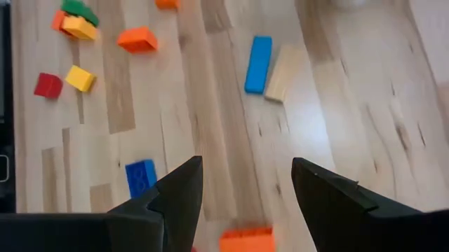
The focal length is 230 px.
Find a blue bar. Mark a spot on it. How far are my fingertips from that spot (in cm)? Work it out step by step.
Where the fingertips would meet: pixel (249, 166), depth ~ 10.9 cm
Blue bar: pixel (259, 64), depth ~ 30.3 cm
Ahead = object depth - fingertip depth = 30.3 - 10.9 = 19.4 cm
Right of the fingertips ~ 3.1 cm
Down from the fingertips ~ -10.2 cm
Straight-line distance = sqrt(ahead**2 + right**2 + down**2) = sqrt(19.4**2 + 3.1**2 + (-10.2)**2) = 22.1 cm
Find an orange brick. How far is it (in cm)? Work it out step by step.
Position in the image: (245, 240)
Opposite edges: (219, 238), (274, 238)
Span in pixels = 274 - 219 = 55 px
Actual span ~ 6.4 cm
Distance = focal length * actual span / span in pixels = 230 * 6.4 / 55 = 26.8 cm
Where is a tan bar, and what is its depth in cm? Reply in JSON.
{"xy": [281, 73], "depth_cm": 30.7}
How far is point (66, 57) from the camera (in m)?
0.391
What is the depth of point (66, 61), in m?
0.389
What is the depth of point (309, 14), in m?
0.310
